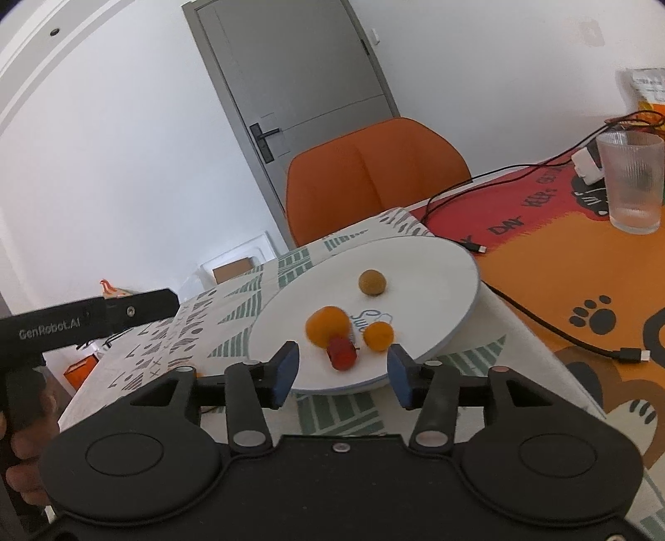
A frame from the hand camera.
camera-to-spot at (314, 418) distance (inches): 8.2
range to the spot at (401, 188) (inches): 30.8
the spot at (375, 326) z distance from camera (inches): 9.3
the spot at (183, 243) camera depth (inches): 66.5
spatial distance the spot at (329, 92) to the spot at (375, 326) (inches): 64.1
